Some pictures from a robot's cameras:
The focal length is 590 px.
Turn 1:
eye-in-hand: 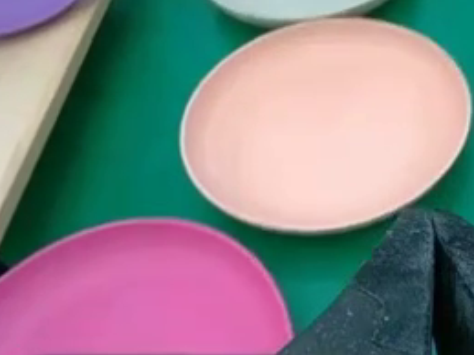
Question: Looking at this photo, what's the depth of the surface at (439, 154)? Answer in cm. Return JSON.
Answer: {"result_cm": 35.6}

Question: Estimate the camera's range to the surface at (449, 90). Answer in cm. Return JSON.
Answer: {"result_cm": 38.3}

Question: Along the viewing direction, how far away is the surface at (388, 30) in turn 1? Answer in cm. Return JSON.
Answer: {"result_cm": 42.8}

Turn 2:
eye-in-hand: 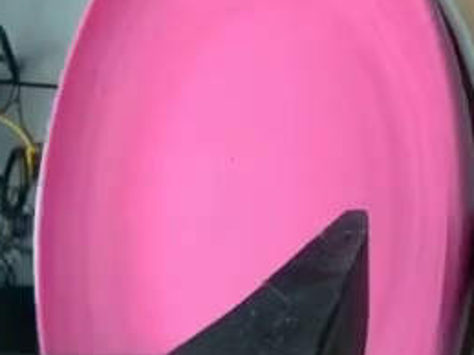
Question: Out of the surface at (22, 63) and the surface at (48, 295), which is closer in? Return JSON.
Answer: {"result": "surface at (48, 295)"}

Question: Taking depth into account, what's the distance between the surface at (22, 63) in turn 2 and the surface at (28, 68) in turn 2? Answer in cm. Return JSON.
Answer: {"result_cm": 6.8}

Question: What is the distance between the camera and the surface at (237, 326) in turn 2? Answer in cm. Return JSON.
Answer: {"result_cm": 6.7}

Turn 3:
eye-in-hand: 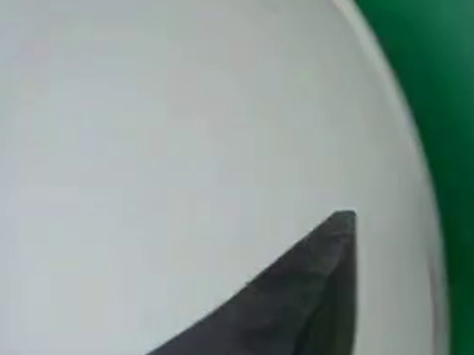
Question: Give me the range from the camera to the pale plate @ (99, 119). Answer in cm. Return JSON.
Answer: {"result_cm": 17.2}

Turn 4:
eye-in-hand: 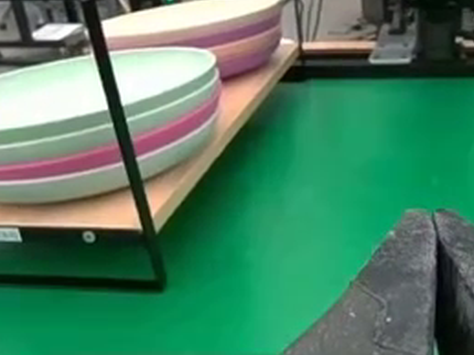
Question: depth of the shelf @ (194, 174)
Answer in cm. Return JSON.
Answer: {"result_cm": 43.0}

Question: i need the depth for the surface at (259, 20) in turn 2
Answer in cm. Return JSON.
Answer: {"result_cm": 18.2}

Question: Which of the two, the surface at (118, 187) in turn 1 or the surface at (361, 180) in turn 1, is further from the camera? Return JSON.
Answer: {"result": "surface at (118, 187) in turn 1"}

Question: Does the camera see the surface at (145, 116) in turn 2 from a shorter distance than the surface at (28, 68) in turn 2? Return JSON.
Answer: {"result": true}

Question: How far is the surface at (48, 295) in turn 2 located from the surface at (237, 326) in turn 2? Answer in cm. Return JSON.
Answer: {"result_cm": 18.2}

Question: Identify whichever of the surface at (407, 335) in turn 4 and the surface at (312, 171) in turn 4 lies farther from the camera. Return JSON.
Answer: {"result": "surface at (312, 171) in turn 4"}

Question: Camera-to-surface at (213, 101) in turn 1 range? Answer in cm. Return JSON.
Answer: {"result_cm": 44.0}

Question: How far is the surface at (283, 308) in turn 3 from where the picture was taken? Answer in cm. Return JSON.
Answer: {"result_cm": 7.1}

